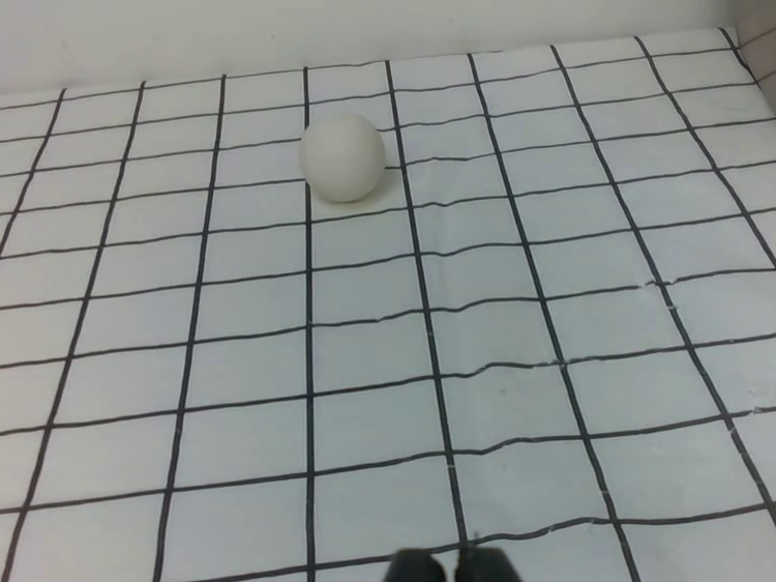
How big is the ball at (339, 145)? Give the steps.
Real size: about 3.9 cm
Opposite edges: (332, 115), (353, 199)
Apparent size = sqrt((353 - 332)^2 + (199 - 115)^2) = 87 px
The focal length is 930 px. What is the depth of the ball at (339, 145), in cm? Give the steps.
Depth = focal length * real size / apparent size = 930 * 3.9 / 87 = 41.7 cm
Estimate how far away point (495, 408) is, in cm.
33.0
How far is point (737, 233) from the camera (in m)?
0.395
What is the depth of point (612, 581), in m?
0.274
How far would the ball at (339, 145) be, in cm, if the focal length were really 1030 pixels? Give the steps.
Depth = focal length * real size / apparent size = 1030 * 3.9 / 87 = 46.2 cm
